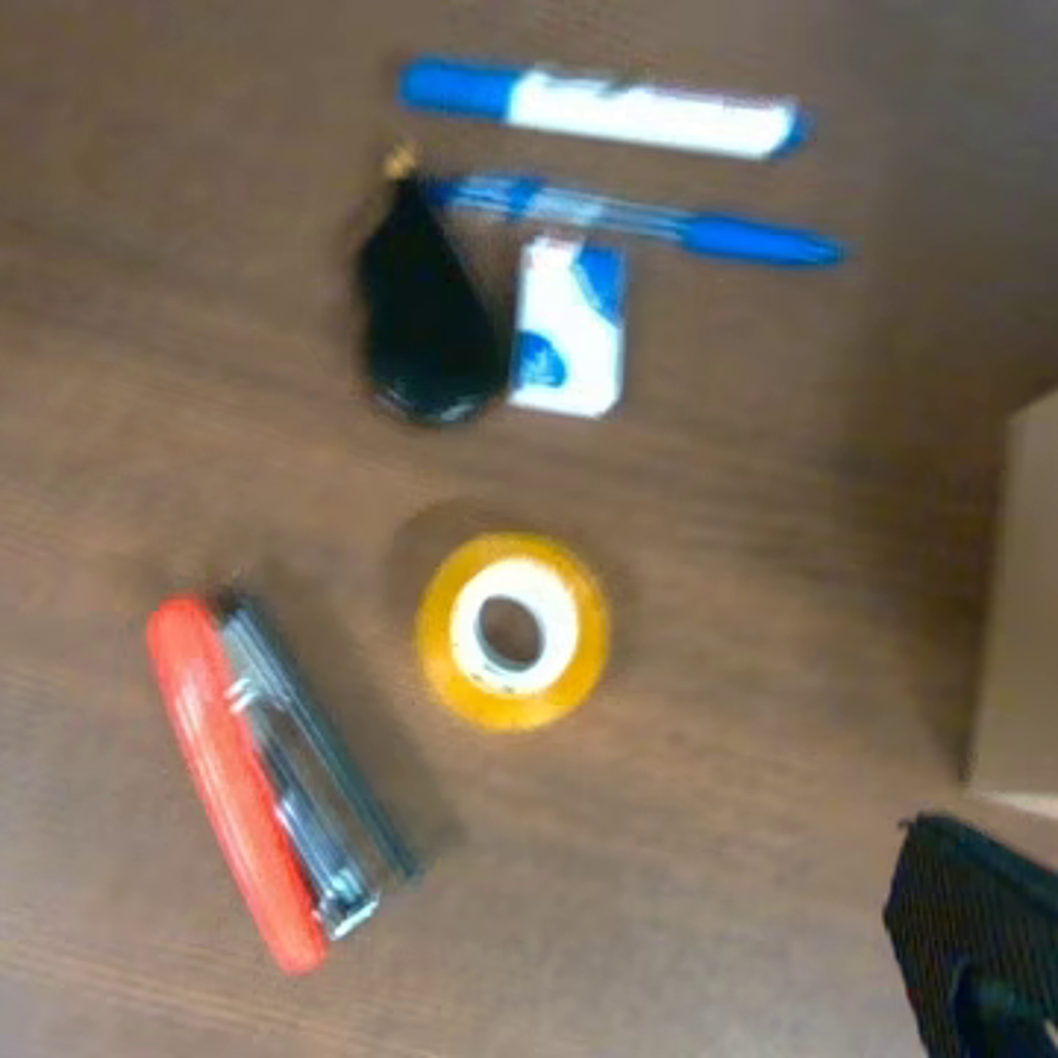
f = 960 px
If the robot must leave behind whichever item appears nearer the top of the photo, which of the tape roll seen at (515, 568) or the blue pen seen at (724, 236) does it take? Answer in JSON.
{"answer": "the tape roll"}
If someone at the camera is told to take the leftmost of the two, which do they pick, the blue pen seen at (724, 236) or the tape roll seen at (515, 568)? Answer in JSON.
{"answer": "the tape roll"}
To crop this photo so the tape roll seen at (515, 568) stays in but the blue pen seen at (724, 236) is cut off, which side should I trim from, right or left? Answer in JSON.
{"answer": "right"}
